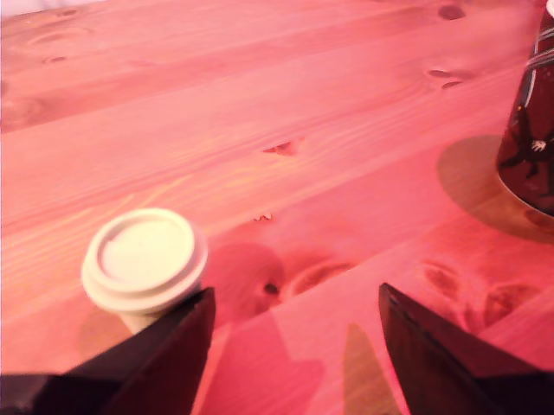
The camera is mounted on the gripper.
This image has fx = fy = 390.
I wonder if point [474, 224] is further away from the camera than point [123, 130].
No
What depth would a depth sensor at the camera report for the dark mug in centimetres? Not visible? Then just say "unknown".
17.5
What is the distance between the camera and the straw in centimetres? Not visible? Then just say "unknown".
unknown
Looking at this photo, what's the depth of the pale capsule in centimetres? Not visible? Then just say "unknown".
11.4
